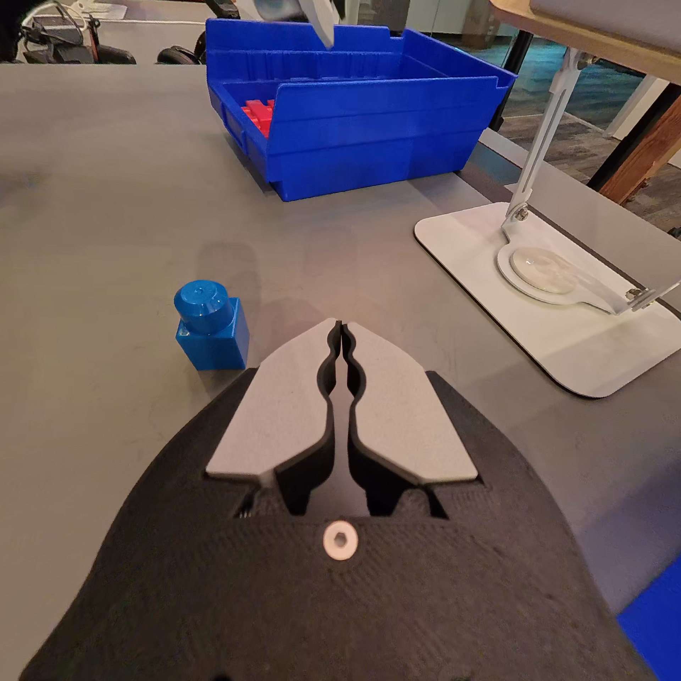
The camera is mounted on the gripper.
Is it the wooden table at pixel column 589, row 44 or the bin at pixel column 368, row 147 that's farther from the camera? -> the bin
how far is the grey table at pixel column 110, row 184 from the wooden table at pixel column 589, row 44 in real life -> 40.3 cm
Quick sanity check: the point at column 245, row 341 more than 8.5 cm out from the camera? Return a boolean. -> true
